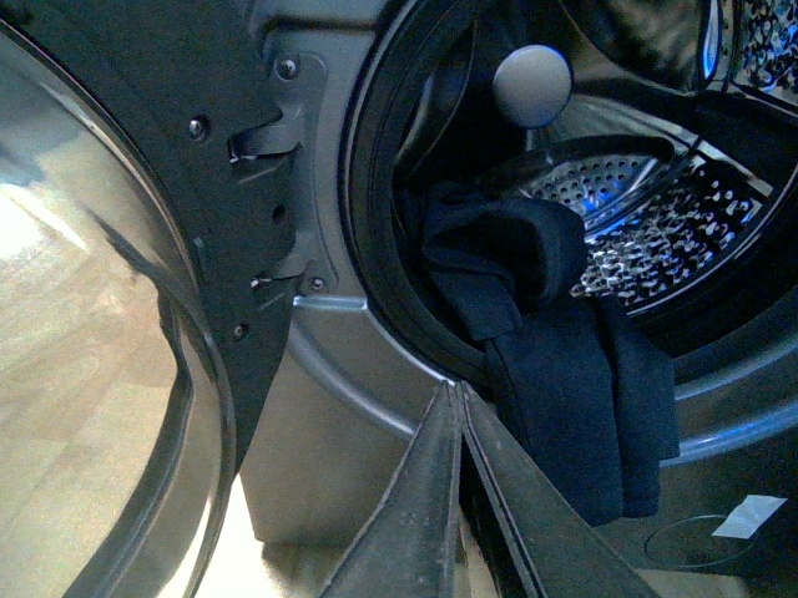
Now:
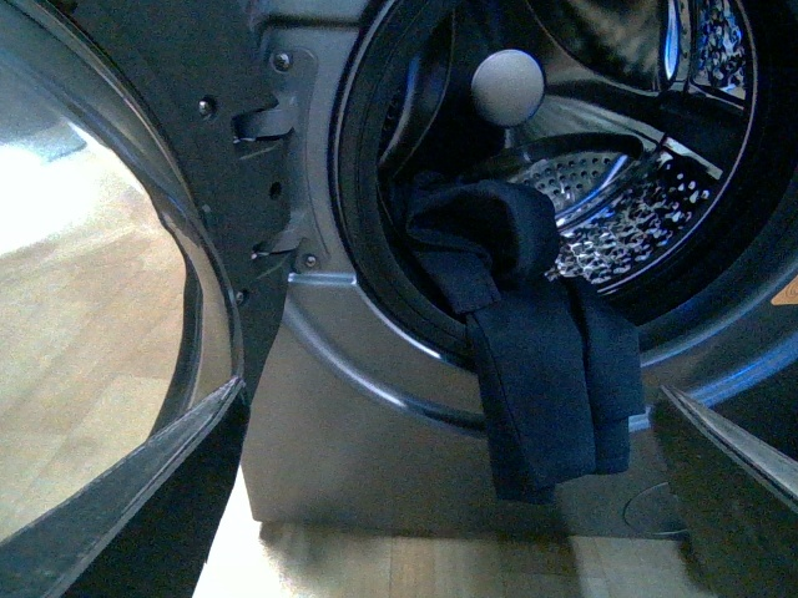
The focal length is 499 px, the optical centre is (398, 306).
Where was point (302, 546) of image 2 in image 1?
[307, 567]
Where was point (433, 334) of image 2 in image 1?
[448, 361]
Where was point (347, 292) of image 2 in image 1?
[356, 317]
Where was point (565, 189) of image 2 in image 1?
[588, 194]
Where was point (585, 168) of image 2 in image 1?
[611, 172]
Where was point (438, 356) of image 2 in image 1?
[452, 384]
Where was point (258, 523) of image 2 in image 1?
[260, 543]
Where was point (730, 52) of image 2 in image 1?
[778, 51]
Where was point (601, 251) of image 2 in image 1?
[626, 261]
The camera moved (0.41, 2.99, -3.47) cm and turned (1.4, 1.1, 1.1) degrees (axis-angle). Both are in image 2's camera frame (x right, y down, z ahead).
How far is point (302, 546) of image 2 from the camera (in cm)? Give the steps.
Same point in image 1: (307, 567)
Lens distortion: small
Corrected for the turn = (307, 567) rotated by (-1.4, -1.1, -1.1) degrees = (301, 586)
Disparity in y = 586 - 546 = 40 px
Pixels from centre = 586 - 306 = 280 px
Depth = (focal length * move down - pixels from centre * move ahead) / disparity = (499 * 2.99 - 280 * (-3.47)) / 40 = (1492.01 - (-971.6)) / 40 = 2463.61 / 40 = 61.6 cm
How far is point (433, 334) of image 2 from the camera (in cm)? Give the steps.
Same point in image 1: (448, 361)
Lens distortion: small
Corrected for the turn = (448, 361) rotated by (-1.4, -1.1, -1.1) degrees = (440, 372)
Disparity in y = 372 - 334 = 38 px
Pixels from centre = 372 - 306 = 66 px
Depth = (focal length * move down - pixels from centre * move ahead) / disparity = (499 * 2.99 - 66 * (-3.47)) / 38 = (1492.01 - (-229.02)) / 38 = 1721.03 / 38 = 45.3 cm
